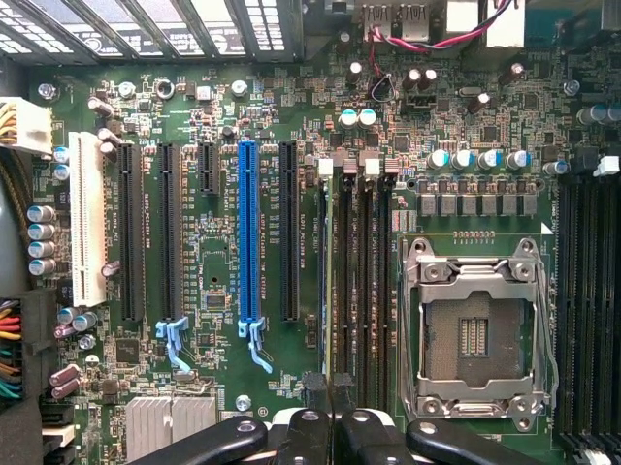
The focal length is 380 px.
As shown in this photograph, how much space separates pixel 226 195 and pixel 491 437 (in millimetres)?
193

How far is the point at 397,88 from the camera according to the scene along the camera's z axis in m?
0.197

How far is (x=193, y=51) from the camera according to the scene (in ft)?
0.621

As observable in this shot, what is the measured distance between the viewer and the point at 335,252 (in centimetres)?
20.0

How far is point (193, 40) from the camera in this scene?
18.2 cm

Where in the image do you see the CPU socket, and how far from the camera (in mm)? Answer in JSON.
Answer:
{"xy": [475, 330], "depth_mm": 200}

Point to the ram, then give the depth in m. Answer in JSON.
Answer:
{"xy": [322, 281], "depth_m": 0.199}

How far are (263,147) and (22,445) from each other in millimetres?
178

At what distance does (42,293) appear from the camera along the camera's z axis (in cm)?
19.0

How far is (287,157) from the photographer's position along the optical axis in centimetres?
19.2

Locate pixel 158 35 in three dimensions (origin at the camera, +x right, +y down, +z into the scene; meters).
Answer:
(-0.068, -0.091, 0.171)

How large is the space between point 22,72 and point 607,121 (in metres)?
0.303

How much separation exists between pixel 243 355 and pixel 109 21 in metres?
0.167

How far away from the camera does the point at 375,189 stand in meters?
0.196

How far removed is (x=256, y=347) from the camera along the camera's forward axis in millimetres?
193

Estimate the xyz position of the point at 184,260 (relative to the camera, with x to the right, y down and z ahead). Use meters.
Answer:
(-0.066, 0.012, 0.202)
